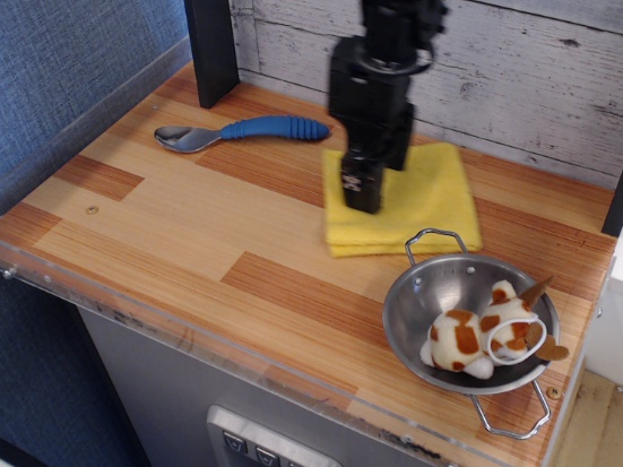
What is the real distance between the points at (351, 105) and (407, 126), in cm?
6.1
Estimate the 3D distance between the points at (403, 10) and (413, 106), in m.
0.104
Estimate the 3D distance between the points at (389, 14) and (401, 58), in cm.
2.8
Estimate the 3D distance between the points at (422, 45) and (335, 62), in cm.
5.8
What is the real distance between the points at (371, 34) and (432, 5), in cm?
4.1
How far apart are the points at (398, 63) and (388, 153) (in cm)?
10.8
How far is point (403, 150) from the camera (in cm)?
52.0
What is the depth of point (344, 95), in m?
0.456
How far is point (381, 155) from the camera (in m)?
0.530
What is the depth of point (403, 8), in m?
0.413
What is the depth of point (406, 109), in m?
0.502
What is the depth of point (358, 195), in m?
0.484
